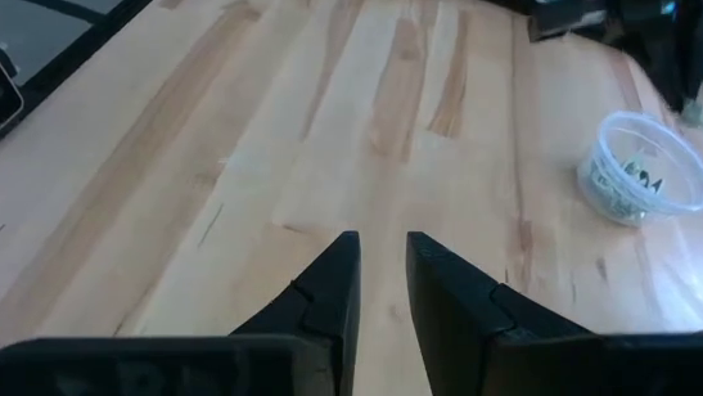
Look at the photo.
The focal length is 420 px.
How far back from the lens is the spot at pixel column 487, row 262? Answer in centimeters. about 31.1 centimeters
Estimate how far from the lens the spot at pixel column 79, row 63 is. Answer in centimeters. about 32.4 centimeters
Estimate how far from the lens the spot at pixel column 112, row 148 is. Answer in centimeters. about 29.0 centimeters
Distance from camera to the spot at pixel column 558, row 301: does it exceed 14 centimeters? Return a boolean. true
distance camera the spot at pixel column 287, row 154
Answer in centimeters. about 32.4 centimeters
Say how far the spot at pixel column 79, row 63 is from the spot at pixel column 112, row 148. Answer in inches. about 3.6 inches
